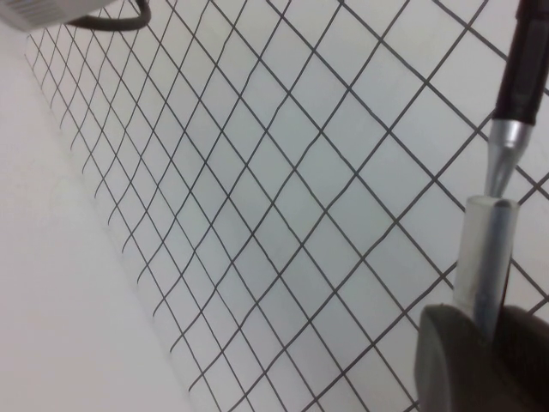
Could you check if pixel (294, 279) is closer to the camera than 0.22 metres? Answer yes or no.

No.

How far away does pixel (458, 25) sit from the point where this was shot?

36.7 centimetres.

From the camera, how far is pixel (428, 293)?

39.7 centimetres.

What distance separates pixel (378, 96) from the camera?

41.8 centimetres.

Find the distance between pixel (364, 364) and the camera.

44.7 centimetres.

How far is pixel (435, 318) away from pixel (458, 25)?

32.0 centimetres.

